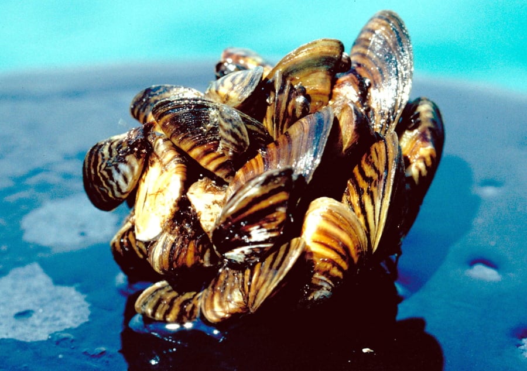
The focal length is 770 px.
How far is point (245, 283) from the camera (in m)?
0.121
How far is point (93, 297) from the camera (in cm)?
14.3
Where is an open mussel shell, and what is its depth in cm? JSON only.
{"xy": [419, 150], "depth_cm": 13.9}
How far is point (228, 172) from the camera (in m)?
0.126
